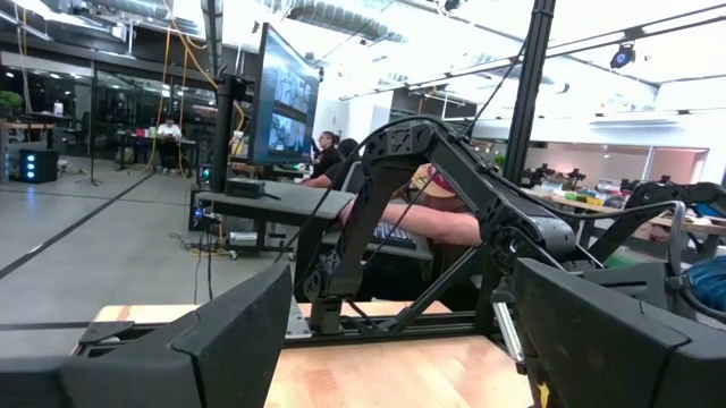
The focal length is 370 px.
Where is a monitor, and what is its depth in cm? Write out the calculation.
Position in the image: (286, 84)
Edges: (277, 163), (291, 47)
Size in the image = sqrt((291 - 277)^2 + (163 - 47)^2) = 117 px
True size: about 41.1 cm
Depth = focal length * true size / size in the image = 370 * 41.1 / 117 = 130.0 cm
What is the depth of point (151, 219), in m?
4.438
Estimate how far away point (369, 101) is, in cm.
573.5
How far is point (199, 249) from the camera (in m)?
3.645
